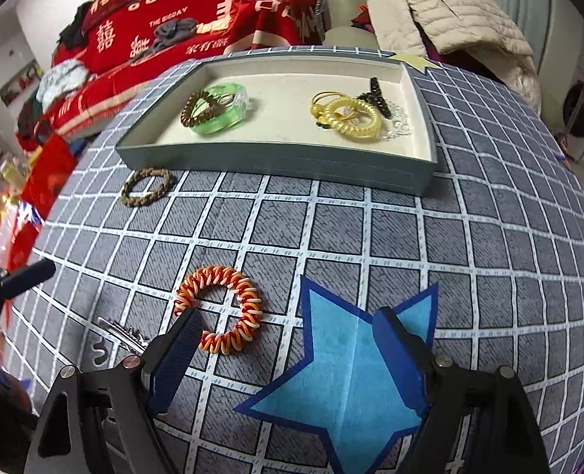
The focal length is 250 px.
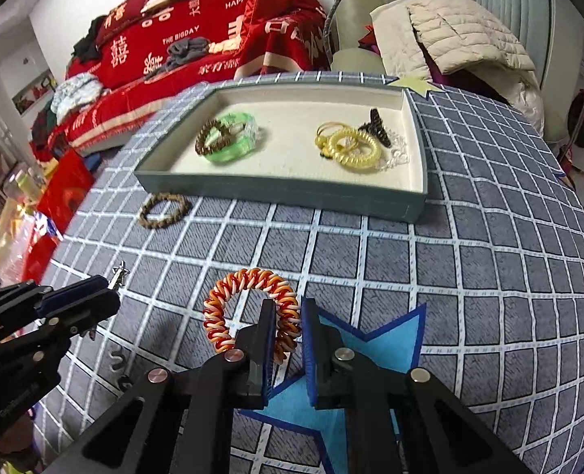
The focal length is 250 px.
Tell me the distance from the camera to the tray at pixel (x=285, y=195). 20.3 centimeters
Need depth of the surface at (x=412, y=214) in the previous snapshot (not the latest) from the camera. 16.3 centimeters
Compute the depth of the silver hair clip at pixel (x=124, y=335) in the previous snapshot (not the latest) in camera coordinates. 13.7 centimeters
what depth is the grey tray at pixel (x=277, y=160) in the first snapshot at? 17.6 centimeters
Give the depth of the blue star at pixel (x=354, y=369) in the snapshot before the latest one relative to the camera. 11.8 centimeters
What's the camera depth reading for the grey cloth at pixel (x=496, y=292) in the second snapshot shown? 14.1 centimeters
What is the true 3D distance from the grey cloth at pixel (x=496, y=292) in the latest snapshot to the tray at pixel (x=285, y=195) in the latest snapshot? 19.1 centimeters
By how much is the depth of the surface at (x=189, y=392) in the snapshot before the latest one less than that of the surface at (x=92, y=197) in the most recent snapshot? 16.8 centimeters
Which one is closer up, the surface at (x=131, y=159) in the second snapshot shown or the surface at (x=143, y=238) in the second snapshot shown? The surface at (x=143, y=238) in the second snapshot shown
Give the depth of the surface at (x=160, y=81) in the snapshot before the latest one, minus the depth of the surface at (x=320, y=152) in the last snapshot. 12.0 centimeters
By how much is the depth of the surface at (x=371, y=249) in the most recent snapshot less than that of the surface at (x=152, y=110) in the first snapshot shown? 5.7 centimeters
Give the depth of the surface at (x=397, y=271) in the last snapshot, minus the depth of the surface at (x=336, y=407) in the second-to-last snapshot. 5.9 centimeters
